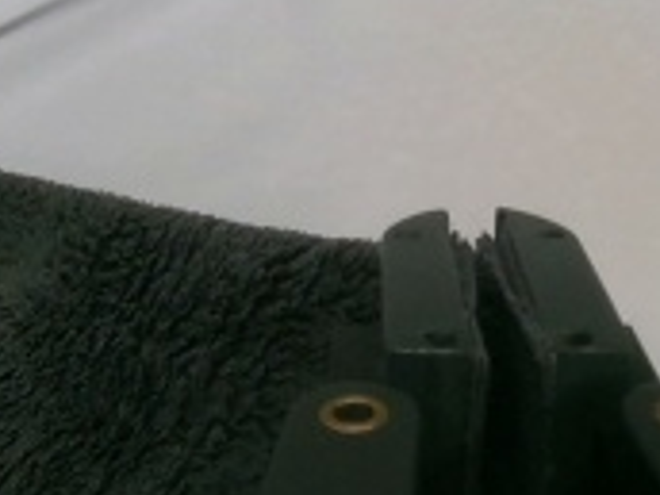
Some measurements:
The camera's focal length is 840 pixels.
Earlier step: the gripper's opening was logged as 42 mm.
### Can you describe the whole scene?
A dark, fuzzy-textured cloth fills the lower left of the view, with a plain pale surface behind it. At the lower right are two dark gripper jaws with a narrow gap between them, and a brass-coloured ring sits on a dark rounded part in front.

### What's the depth of point (109, 370) in this frame? Roughly is fine. Use a full sentence.
In this image, the depth of point (109, 370) is roughly 0.16 metres.

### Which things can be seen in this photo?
A dark textured cloth, a pale surface, and a pair of dark gripper jaws with a brass-coloured ring nearby.

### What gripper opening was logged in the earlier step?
42 mm

### nearer the camera? point (59, 189) or point (151, 447)
Use a full sentence.
From the camera's viewpoint, the closer of point (59, 189) and point (151, 447) is point (151, 447).

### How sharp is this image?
Blurry and low in detail

### I'd like to know the distance between point (558, 262) and point (186, 239). Roughly is fine. Use a full sentence.
The direct distance between point (558, 262) and point (186, 239) works out to 0.10 metres.

### What's the depth of the dark cloth at (17, 408) in this frame? Roughly is fine. Use a full sentence.
The dark cloth at (17, 408) has a depth from the camera of 0.15 metres.

